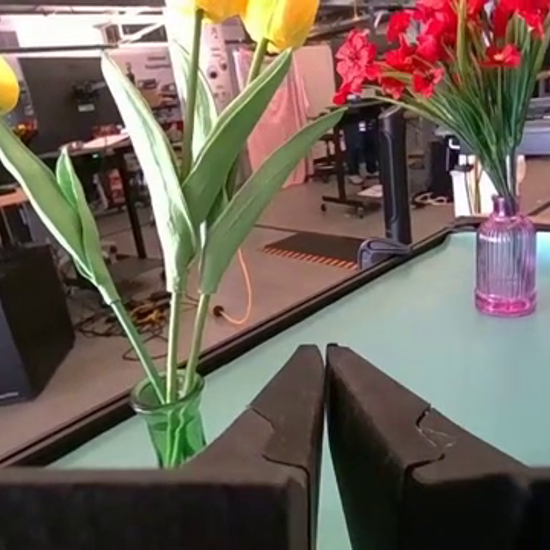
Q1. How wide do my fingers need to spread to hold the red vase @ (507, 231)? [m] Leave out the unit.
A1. 0.058

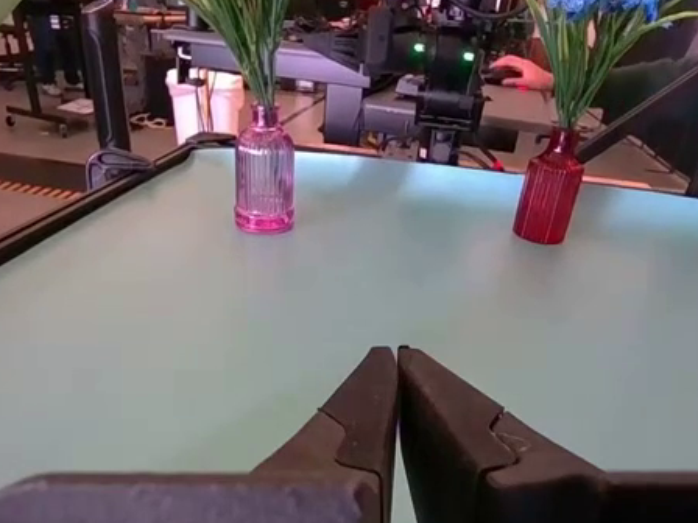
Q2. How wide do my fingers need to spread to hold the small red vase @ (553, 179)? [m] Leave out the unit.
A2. 0.056

